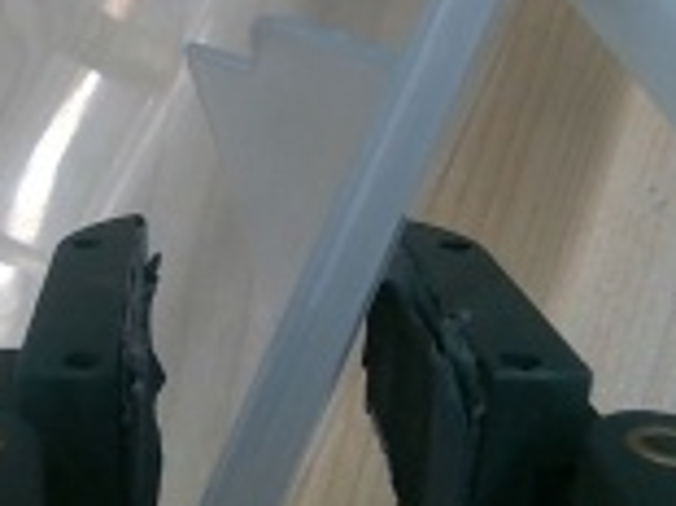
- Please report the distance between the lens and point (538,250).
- 175 mm
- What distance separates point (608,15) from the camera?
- 104 mm
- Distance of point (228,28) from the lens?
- 189 mm
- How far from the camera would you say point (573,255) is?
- 175 mm
